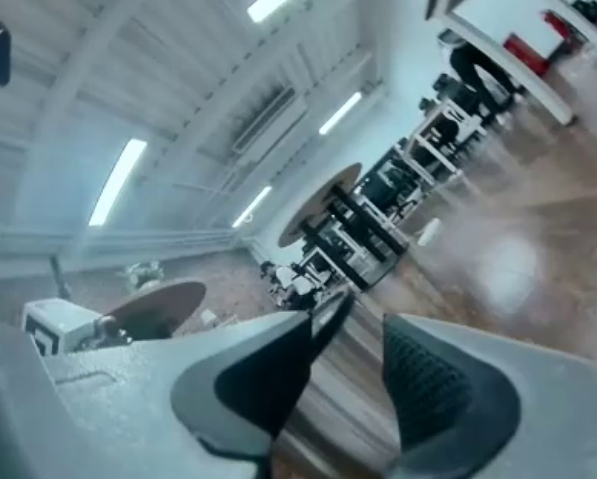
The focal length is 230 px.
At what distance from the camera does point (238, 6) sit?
6.117 ft

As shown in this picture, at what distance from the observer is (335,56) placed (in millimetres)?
3562

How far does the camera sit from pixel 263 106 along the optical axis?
3.621 m

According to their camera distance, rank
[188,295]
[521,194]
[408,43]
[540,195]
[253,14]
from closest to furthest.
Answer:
[540,195] → [521,194] → [188,295] → [253,14] → [408,43]

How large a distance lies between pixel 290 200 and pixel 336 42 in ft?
11.816

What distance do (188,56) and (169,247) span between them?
10.902 ft

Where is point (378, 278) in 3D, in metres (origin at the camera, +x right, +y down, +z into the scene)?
(0.569, 0.298, 1.630)

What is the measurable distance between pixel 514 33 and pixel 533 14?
355 mm

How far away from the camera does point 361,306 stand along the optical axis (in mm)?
1455

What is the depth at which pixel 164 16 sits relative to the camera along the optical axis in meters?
1.542

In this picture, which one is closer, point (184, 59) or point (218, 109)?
point (184, 59)

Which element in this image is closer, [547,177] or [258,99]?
[547,177]

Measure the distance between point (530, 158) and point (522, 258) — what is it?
65.1 centimetres

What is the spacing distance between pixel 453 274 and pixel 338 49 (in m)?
4.620

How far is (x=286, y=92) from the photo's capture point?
3312 mm

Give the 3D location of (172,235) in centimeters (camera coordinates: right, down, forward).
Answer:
(-220.6, -1.6, 399.0)

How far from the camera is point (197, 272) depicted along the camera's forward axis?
467.7 cm

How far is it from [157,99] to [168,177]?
1.082m

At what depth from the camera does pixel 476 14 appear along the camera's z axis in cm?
139.6

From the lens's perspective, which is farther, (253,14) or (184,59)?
(184,59)

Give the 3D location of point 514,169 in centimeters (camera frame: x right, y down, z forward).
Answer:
(98.5, -29.0, 74.5)

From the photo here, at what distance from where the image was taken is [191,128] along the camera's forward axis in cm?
288.3

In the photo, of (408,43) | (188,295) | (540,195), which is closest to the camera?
(540,195)
